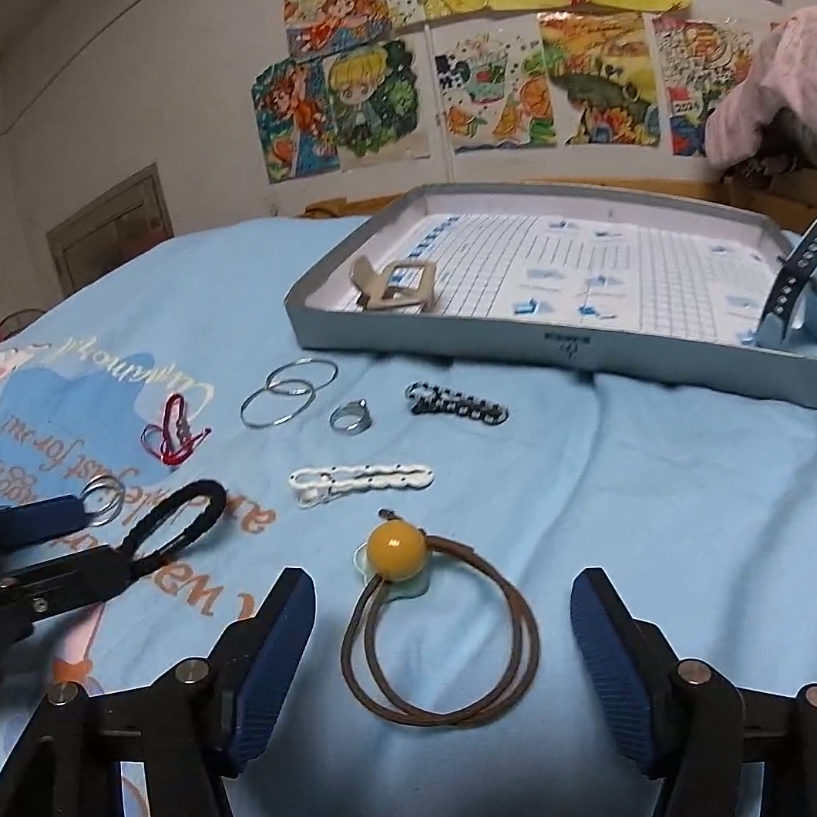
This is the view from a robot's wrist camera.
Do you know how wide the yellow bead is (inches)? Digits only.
0.7
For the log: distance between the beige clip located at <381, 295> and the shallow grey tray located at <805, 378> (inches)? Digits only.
9.5
